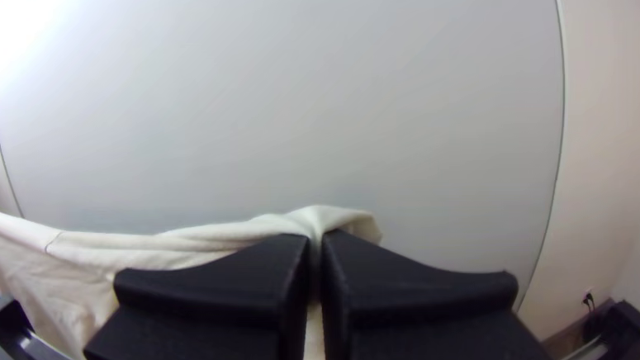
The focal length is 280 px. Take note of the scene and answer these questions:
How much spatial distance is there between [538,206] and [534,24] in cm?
47.4

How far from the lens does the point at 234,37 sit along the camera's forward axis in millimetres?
459

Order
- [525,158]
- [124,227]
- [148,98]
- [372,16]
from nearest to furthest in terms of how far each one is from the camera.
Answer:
[372,16] → [148,98] → [525,158] → [124,227]

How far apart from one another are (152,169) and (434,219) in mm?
646

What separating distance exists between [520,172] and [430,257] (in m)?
0.311

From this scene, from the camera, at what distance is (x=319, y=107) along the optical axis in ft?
1.691

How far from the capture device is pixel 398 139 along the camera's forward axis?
54.0 centimetres

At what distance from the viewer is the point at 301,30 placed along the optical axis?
0.458 meters

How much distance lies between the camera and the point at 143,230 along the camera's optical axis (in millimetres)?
613

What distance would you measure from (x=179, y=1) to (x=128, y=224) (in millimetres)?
547

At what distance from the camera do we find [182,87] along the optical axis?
49.0 centimetres

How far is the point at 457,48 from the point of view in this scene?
468 millimetres

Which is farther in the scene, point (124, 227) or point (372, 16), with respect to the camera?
point (124, 227)

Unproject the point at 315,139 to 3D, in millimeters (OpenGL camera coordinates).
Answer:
(-9, 76, -539)

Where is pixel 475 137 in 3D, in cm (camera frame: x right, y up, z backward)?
(33.3, 8.6, -53.9)

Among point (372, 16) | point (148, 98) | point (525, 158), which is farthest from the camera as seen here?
point (525, 158)

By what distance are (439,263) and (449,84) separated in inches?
17.21

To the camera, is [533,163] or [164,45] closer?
[164,45]

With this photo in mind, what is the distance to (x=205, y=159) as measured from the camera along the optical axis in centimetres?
54.8

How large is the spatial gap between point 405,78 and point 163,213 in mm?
606

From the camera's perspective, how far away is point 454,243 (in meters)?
0.638

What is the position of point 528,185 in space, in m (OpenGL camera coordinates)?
(0.537, -0.025, -0.586)

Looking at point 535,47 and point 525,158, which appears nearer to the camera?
point 535,47
